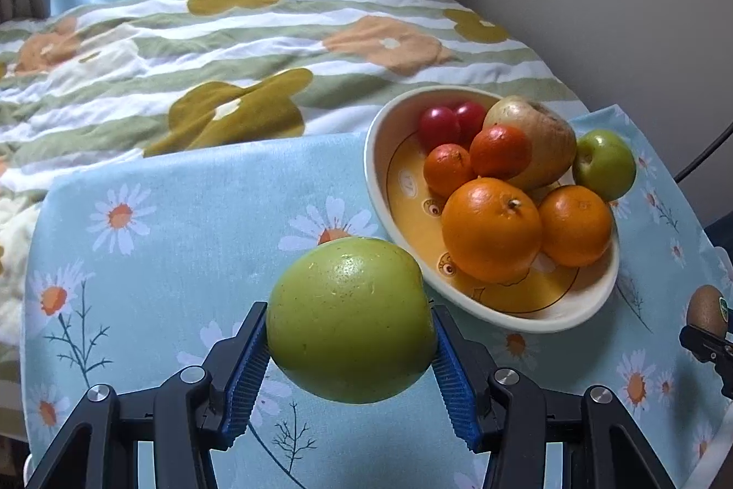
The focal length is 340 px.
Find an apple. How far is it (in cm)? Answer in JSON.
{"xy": [351, 333], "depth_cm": 8.9}
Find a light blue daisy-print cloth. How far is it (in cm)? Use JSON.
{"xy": [153, 256], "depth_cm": 17.8}
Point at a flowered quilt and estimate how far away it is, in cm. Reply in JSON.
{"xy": [208, 48], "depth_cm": 60.4}
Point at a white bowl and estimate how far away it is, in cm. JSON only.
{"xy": [394, 122], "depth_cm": 22.9}
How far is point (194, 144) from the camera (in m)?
0.450
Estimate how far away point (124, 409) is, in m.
0.062
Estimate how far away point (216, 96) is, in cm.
51.7
